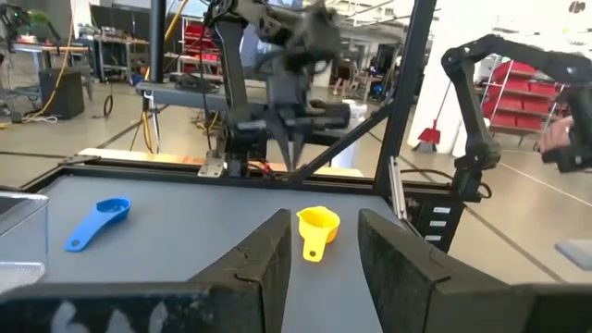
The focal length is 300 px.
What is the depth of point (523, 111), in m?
4.605
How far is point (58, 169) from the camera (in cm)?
61.6
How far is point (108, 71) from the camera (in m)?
4.905
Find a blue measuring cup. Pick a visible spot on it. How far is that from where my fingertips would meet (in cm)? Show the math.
Where the fingertips would meet: pixel (326, 222), depth: about 11.0 cm
Blue measuring cup: pixel (109, 212), depth: about 50.7 cm
Forward = object depth - fingertip depth = 50.7 - 11.0 = 39.7 cm
Right of the fingertips: about -33.3 cm
Down from the fingertips: about 5.3 cm
Straight-line distance = sqrt(forward^2 + right^2 + down^2) = sqrt(39.7^2 + (-33.3)^2 + 5.3^2) = 52.1 cm
